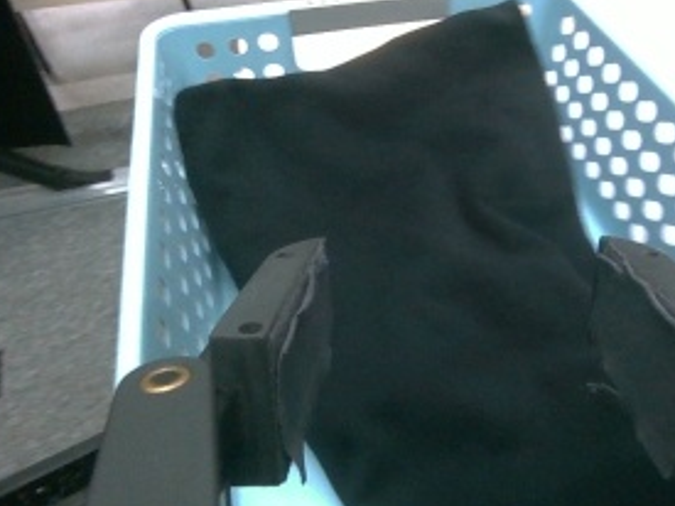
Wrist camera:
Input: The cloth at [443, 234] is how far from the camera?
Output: Roughly 234 millimetres.
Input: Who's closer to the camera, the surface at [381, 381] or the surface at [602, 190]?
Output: The surface at [381, 381].
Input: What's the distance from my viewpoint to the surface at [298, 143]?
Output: Roughly 250 millimetres.
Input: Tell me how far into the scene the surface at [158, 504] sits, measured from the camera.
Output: Roughly 53 millimetres.
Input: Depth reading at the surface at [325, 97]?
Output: Roughly 257 millimetres.
